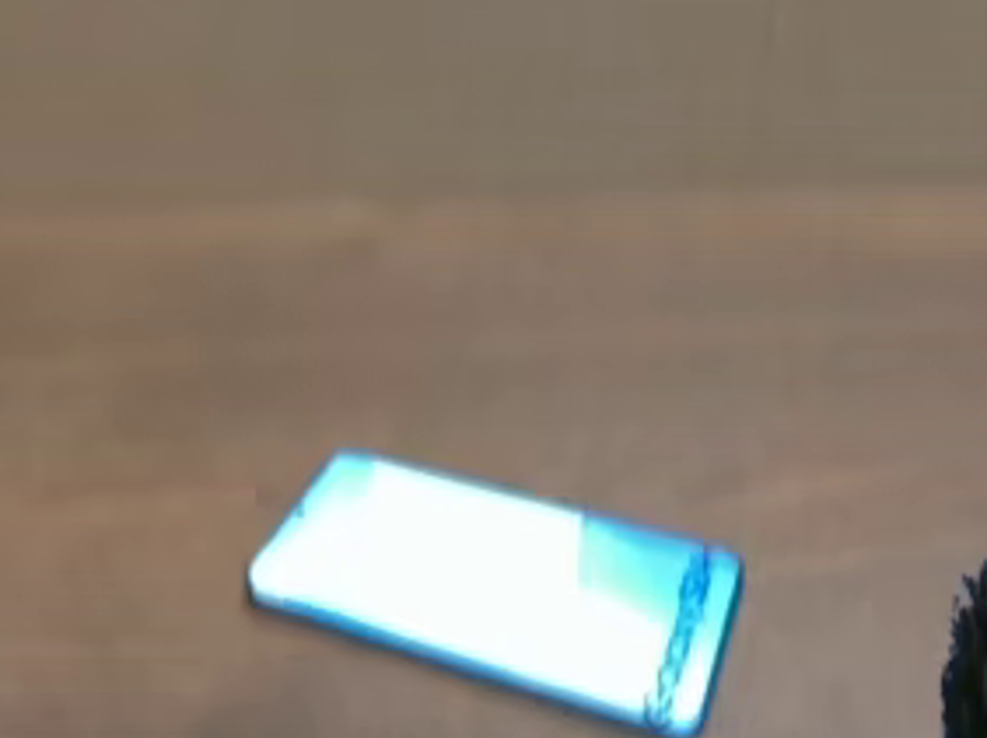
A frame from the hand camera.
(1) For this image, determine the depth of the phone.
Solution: 38.0 cm
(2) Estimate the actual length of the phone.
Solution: 15.7 cm
